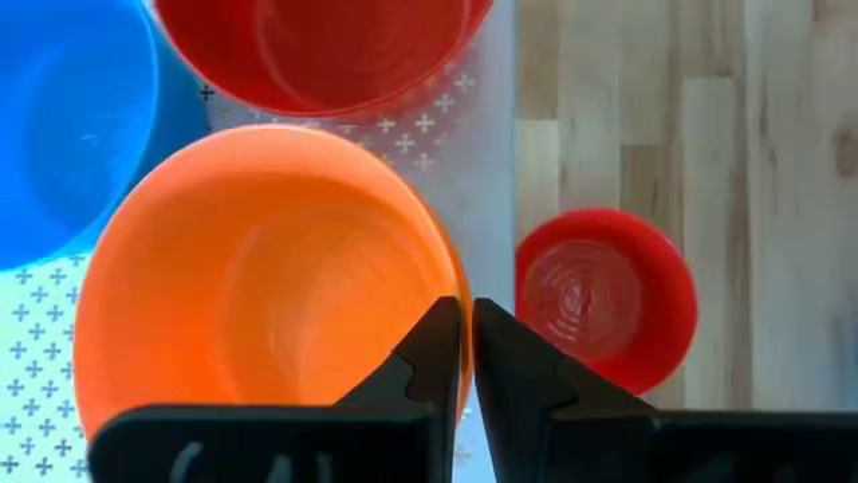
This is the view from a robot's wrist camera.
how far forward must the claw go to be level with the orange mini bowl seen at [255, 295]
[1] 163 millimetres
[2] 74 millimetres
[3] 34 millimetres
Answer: 3
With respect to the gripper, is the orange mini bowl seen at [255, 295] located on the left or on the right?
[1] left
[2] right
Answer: 1
